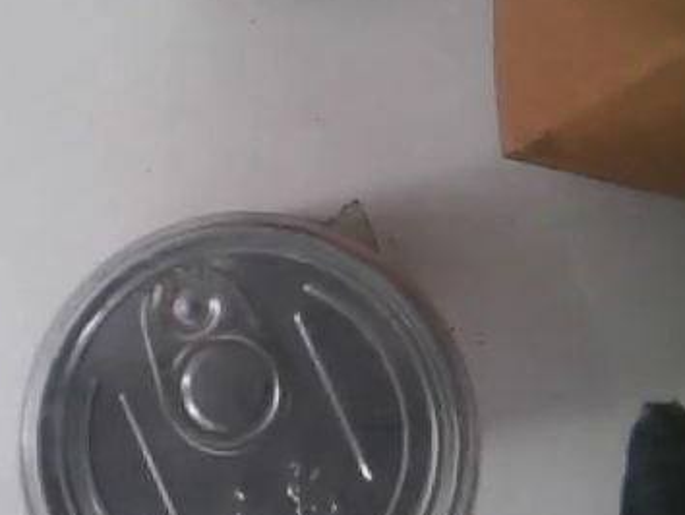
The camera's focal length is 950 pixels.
**camera-to-pixel (372, 43) minus camera-to-silver-topped dark can near (248, 446)?**
126 millimeters

**What depth would a depth sensor at the camera report for pixel (639, 275)?**
285 millimeters

**How long would a straight line from pixel (639, 275) to the silver-topped dark can near (248, 446) be?**
165 millimeters

**how far away is pixel (538, 43) from the camera in this shot**
245 millimeters

**Which one is more in the foreground, pixel (252, 386) or pixel (2, 328)?**
pixel (252, 386)

**If I'm looking through this camera, how far away is pixel (20, 18)?**
273 millimeters

**Checking: how far is pixel (171, 16) from my camera right now?**
277 millimeters

**So how far is pixel (2, 328) from pixel (372, 43)?**
136 millimeters

